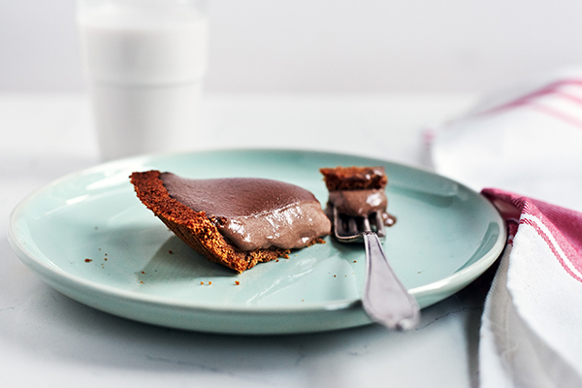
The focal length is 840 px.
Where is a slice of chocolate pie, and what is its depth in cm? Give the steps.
Position in the image: (235, 215)
Edges: (138, 196), (328, 233)
Size in the image = √((328 - 138)² + (233 - 196)²) = 194 px
Real size ≈ 9.0 cm
Depth = focal length × real size / size in the image = 840 × 9.0 / 194 = 39.0 cm
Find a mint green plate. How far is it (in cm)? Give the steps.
Position in the image: (269, 294)
Edges: (13, 247), (501, 247)
Size in the image = 501 - 13 = 488 px
Real size ≈ 22.2 cm
Depth = focal length × real size / size in the image = 840 × 22.2 / 488 = 38.2 cm
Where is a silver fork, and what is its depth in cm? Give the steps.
Position in the image: (378, 274)
Edges: (335, 207), (404, 329)
Size in the image = √((404 - 335)² + (329 - 207)²) = 140 px
Real size ≈ 5.4 cm
Depth = focal length × real size / size in the image = 840 × 5.4 / 140 = 32.4 cm
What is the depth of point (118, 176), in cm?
46.2
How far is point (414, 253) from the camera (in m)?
0.394
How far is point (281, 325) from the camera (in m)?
0.317
